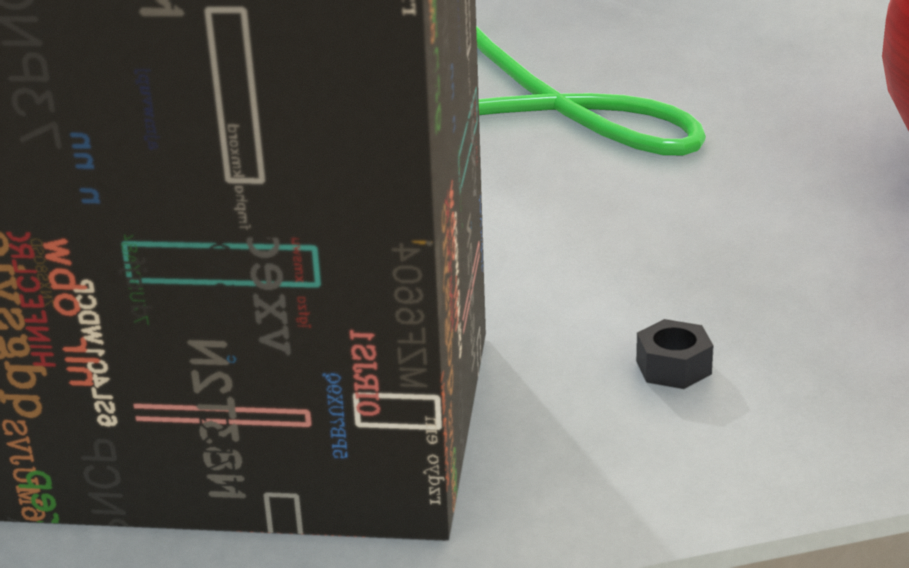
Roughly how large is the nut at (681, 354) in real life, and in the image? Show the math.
Real size ≈ 1.4 cm
Edge pixels: (636, 351), (712, 356)
Apparent size = √((712 − 636)² + (356 − 351)²) = 76 px
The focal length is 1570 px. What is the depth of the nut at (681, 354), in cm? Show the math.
Distance from the camera = focal length × real size ÷ apparent size = 1570 × 1.4 ÷ 76 = 28.9 cm
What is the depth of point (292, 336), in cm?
23.9
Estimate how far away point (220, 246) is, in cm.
23.2
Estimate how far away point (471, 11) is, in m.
0.27
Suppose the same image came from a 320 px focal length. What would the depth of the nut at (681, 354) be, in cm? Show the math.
Distance from the camera = focal length × real size ÷ apparent size = 320 × 1.4 ÷ 76 = 5.9 cm
